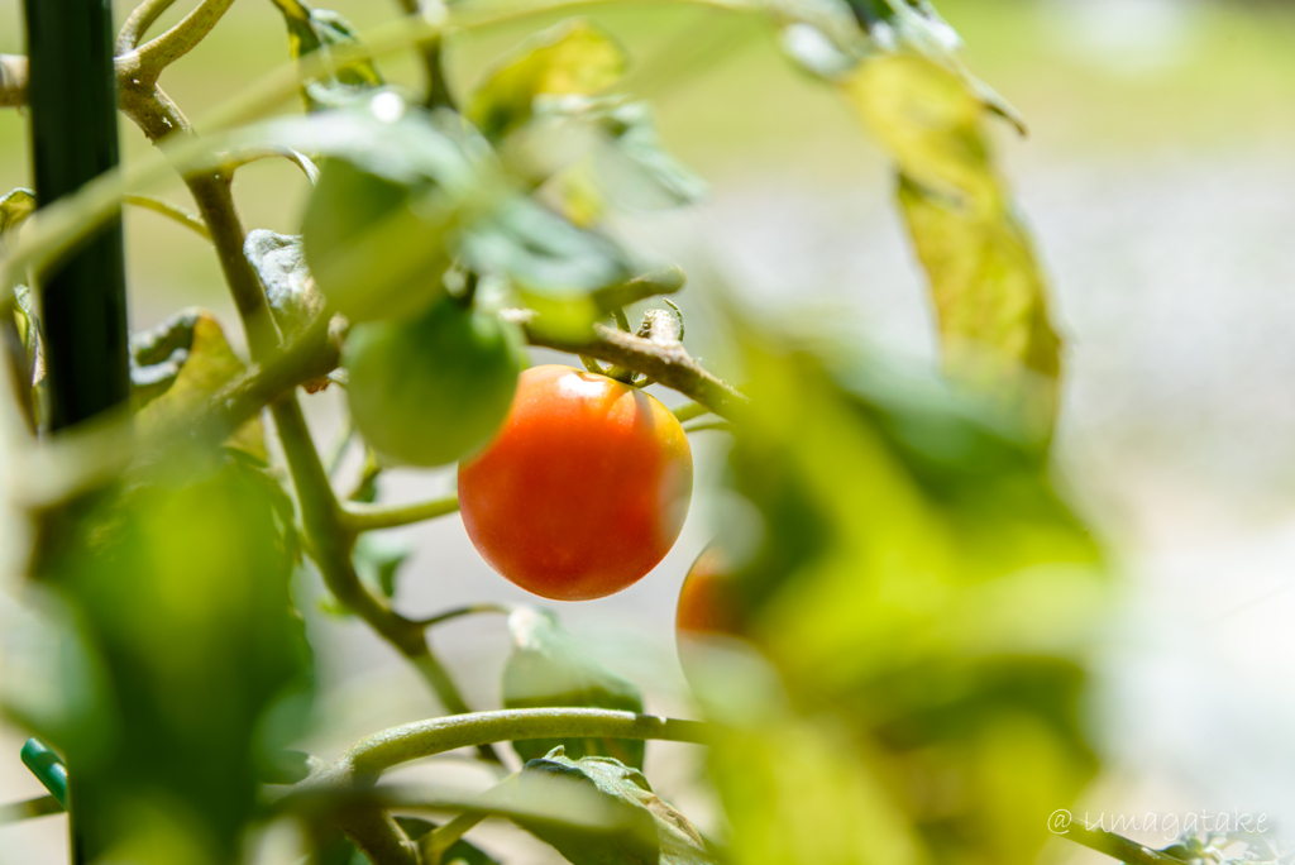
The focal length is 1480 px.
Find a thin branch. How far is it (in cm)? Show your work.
Location: (501, 732)
Opposite edges: (304, 782), (703, 723)
Size in pixels = √((703 − 304)² + (782 − 723)²) = 403 px
Physical size ≈ 5.2 cm
Distance from the camera = focal length × physical size / size in pixels = 1480 × 5.2 / 403 = 19.1 cm
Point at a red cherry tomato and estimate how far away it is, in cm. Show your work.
Location: (578, 484)
Opposite edges: (500, 573), (653, 398)
Size in pixels = √((653 − 500)² + (573 − 398)²) = 232 px
Physical size ≈ 3.4 cm
Distance from the camera = focal length × physical size / size in pixels = 1480 × 3.4 / 232 = 21.7 cm
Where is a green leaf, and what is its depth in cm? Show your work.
Location: (964, 229)
Opposite edges: (894, 56), (1043, 426)
Size in pixels = √((1043 − 894)² + (426 − 56)²) = 399 px
Physical size ≈ 4.4 cm
Distance from the camera = focal length × physical size / size in pixels = 1480 × 4.4 / 399 = 16.3 cm
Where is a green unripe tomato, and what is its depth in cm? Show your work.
Location: (431, 382)
Opposite edges: (352, 412), (521, 349)
Size in pixels = √((521 − 352)² + (412 − 349)²) = 180 px
Physical size ≈ 1.9 cm
Distance from the camera = focal length × physical size / size in pixels = 1480 × 1.9 / 180 = 15.6 cm
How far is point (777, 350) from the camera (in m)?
0.128
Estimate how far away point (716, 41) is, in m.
0.135
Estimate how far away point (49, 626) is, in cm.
12.8
